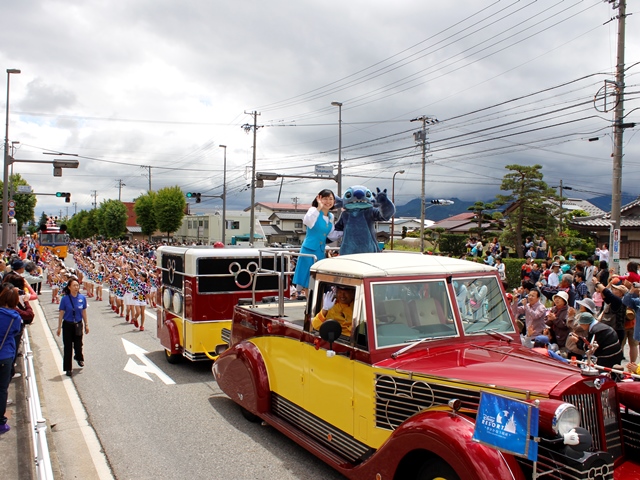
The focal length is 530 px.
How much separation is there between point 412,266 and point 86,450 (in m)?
4.23

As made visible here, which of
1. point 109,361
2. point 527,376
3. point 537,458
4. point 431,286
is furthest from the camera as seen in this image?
point 109,361

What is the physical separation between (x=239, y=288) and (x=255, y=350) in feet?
9.97

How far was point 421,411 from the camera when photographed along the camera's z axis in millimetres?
3943

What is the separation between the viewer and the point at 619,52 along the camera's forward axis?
49.1ft

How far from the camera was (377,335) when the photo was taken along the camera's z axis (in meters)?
4.52

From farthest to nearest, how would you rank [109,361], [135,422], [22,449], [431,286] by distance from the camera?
[109,361], [135,422], [22,449], [431,286]

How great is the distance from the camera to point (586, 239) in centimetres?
3559

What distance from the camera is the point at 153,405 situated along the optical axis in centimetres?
759

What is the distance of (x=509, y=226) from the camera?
32.2 metres

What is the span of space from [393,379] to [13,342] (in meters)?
4.73

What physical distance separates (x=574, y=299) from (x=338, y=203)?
26.4 ft

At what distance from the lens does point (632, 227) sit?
22391 millimetres

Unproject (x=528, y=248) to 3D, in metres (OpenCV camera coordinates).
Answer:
(10.48, 0.43, 26.56)

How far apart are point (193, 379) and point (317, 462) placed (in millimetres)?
3990

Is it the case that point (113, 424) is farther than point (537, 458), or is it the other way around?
point (113, 424)

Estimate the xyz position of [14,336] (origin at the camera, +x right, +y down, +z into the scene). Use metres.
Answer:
(-3.70, 1.17, 6.39)

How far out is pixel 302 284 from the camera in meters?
7.50

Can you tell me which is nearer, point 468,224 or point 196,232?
point 468,224

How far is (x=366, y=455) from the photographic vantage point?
4512 millimetres

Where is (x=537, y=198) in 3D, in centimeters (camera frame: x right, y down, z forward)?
(1239, -236, 3009)

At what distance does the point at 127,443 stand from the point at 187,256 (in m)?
3.72

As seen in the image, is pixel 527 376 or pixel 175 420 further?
pixel 175 420
